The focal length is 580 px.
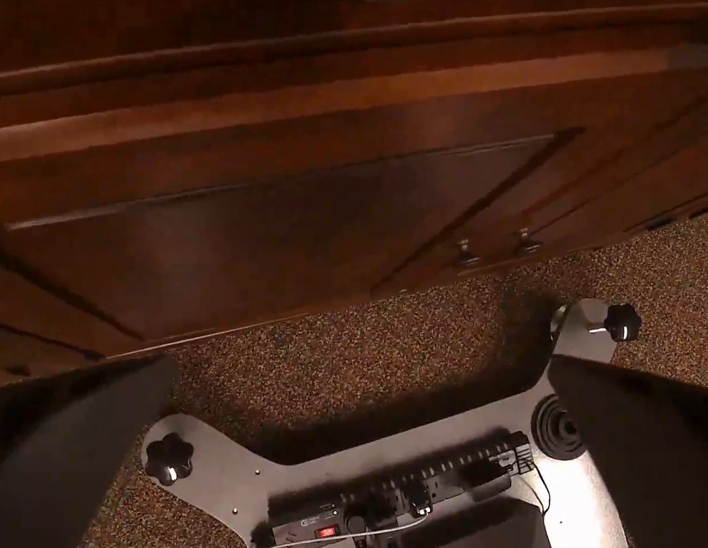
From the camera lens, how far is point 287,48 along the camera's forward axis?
17.5cm

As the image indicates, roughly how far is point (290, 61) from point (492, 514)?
2.474 ft

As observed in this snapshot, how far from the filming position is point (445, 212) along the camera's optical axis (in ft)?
1.283

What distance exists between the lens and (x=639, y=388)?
8.7 centimetres

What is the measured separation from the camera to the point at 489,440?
0.844 m

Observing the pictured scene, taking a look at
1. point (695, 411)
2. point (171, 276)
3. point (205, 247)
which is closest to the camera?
point (695, 411)

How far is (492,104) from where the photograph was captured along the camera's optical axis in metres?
0.214

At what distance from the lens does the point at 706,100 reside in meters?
0.276

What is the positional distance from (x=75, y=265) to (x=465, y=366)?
2.490 ft

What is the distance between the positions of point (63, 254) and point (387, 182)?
0.165m

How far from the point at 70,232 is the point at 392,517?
613mm

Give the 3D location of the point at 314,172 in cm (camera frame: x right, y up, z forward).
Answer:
(-1.7, 4.3, 24.6)

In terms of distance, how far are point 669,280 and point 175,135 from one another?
1.118 metres

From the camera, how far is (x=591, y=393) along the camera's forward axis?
96 millimetres

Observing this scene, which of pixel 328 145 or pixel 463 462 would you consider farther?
pixel 463 462

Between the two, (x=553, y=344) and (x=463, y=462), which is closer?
(x=463, y=462)

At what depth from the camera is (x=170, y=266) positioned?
352 millimetres

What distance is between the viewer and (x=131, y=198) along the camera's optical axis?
0.722 feet

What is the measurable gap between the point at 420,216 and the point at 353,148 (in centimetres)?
16.7

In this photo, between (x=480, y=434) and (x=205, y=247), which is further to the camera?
(x=480, y=434)

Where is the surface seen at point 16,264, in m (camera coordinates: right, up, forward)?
(-0.165, 0.002, 0.269)

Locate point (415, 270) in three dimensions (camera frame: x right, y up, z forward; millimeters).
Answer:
(68, 2, 628)

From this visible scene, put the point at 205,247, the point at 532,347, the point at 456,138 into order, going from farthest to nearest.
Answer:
the point at 532,347 > the point at 205,247 > the point at 456,138
